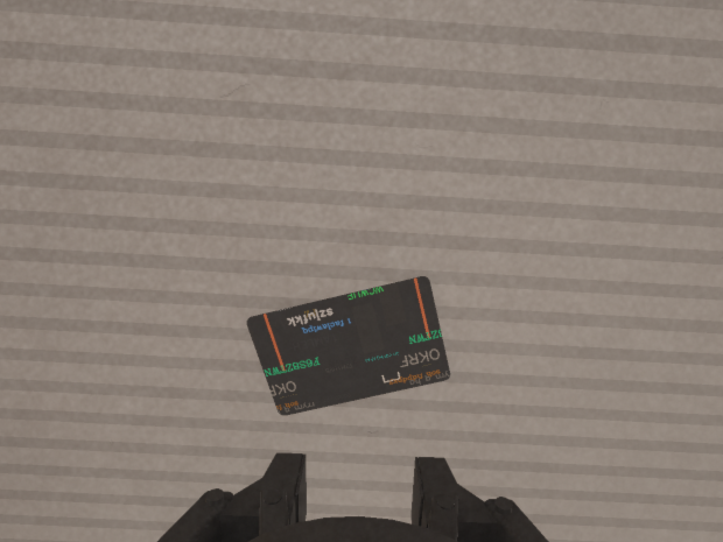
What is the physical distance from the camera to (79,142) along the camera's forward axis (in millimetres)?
194

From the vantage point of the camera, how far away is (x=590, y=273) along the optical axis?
0.684ft

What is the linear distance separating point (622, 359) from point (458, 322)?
81mm

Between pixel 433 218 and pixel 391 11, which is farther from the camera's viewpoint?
pixel 433 218

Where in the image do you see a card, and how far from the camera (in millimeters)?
(351,346), 219 millimeters

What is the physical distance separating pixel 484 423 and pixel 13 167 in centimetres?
24.0

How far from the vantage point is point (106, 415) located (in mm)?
233

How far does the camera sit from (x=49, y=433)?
23.6 cm

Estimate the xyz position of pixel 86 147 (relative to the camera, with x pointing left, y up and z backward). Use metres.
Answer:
(0.112, 0.051, -0.194)

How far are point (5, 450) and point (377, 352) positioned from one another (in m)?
0.20

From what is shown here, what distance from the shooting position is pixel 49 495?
248 mm

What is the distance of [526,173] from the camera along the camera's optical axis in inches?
7.70

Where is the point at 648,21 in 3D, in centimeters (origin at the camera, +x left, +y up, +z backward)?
(-11.0, 9.5, -17.8)

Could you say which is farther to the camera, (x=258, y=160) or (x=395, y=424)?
(x=395, y=424)

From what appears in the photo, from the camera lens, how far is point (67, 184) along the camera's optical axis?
0.20 meters

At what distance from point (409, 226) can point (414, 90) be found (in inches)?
2.17

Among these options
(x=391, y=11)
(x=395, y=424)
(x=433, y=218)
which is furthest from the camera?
(x=395, y=424)

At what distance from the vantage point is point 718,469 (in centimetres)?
24.0
